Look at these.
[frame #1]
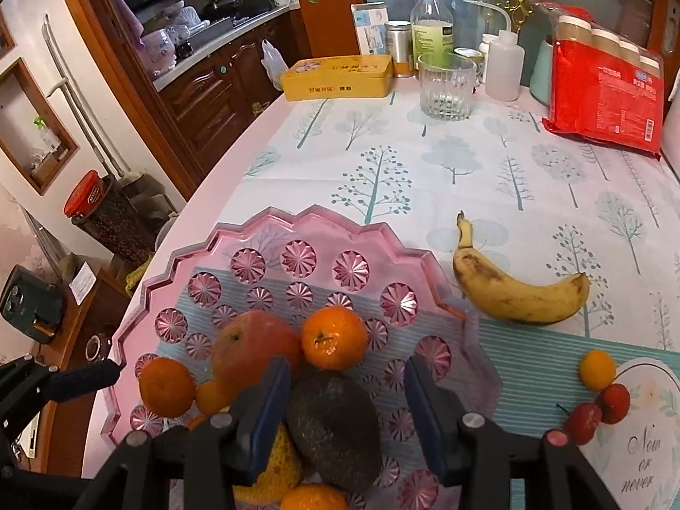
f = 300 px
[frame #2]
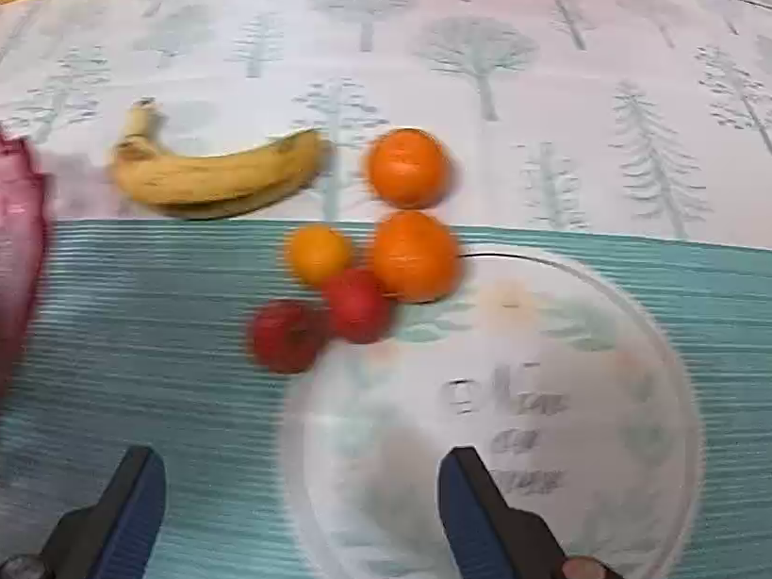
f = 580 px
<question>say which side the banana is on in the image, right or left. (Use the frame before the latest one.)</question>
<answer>right</answer>
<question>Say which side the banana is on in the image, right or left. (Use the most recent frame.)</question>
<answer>left</answer>
